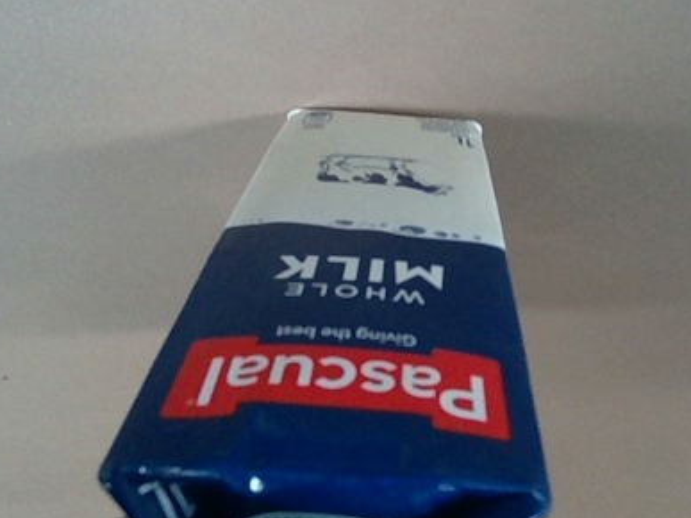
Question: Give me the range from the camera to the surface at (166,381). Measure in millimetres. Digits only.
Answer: 125

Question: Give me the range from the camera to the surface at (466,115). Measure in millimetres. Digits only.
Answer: 262

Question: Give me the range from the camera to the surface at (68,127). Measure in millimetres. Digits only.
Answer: 278

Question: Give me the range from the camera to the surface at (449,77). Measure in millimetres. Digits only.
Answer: 256

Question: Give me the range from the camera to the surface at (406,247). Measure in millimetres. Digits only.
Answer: 159

